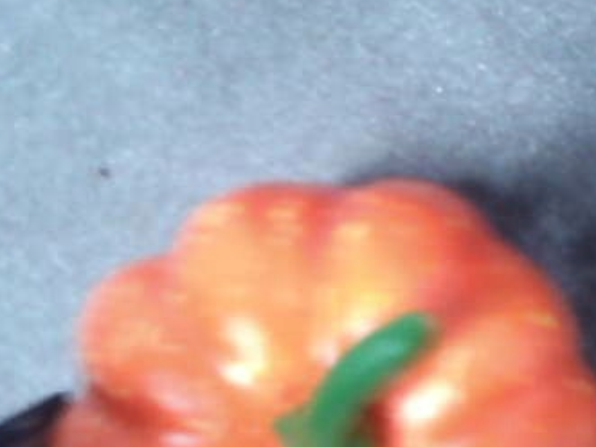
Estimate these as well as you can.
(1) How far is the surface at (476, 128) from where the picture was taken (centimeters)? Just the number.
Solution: 15.0
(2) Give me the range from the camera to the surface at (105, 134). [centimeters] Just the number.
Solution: 16.8
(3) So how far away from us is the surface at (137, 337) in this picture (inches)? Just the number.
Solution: 4.0
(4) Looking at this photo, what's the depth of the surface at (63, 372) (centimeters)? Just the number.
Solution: 16.5
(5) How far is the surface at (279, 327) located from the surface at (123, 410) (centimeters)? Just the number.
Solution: 2.2
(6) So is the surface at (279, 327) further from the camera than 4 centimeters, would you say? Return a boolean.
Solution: True
